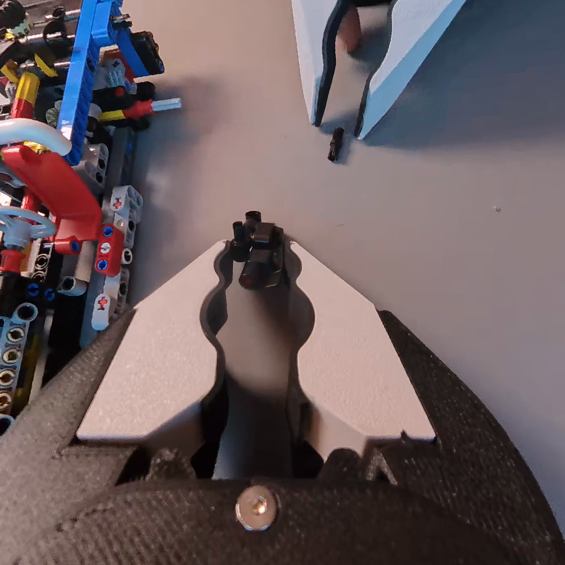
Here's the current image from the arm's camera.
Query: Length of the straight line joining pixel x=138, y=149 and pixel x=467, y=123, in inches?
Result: 6.7 in
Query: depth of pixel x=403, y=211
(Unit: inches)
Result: 6.1 in
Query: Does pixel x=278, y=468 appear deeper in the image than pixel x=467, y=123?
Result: no
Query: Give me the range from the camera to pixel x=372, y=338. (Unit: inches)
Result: 3.5 in
